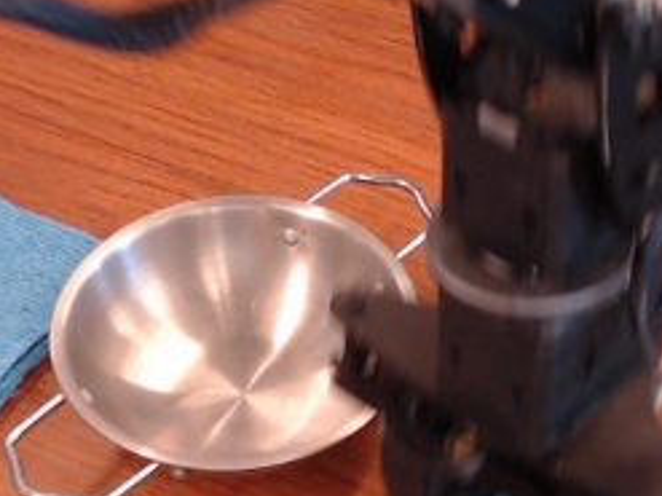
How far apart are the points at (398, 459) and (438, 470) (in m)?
0.010
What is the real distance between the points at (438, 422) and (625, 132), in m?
0.109
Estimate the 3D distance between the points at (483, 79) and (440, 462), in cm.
10.0
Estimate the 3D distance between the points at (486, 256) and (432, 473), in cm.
7.2
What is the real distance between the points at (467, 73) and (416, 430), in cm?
9.4
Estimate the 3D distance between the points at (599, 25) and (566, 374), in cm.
8.9
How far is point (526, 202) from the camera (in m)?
0.293
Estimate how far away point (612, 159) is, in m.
0.277
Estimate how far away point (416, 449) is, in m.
0.358
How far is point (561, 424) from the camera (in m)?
0.331
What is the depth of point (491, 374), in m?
0.327
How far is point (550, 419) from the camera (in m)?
0.326
